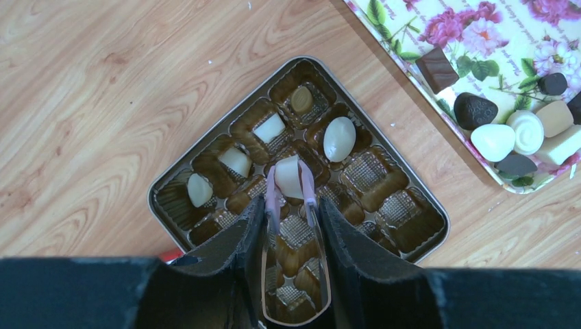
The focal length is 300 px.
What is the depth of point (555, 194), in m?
0.267
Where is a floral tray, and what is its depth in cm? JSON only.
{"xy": [507, 40], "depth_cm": 25.4}
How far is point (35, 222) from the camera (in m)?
0.318
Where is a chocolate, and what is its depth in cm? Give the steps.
Location: (440, 75)
Opposite edges: (426, 53), (447, 86)
Span in pixels = √((447 - 426)² + (86 - 53)²) = 39 px
Real span ≈ 3.3 cm
Distance from the camera = focal length · real span / span in pixels = 300 · 3.3 / 39 = 25.4 cm
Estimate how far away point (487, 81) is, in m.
0.260
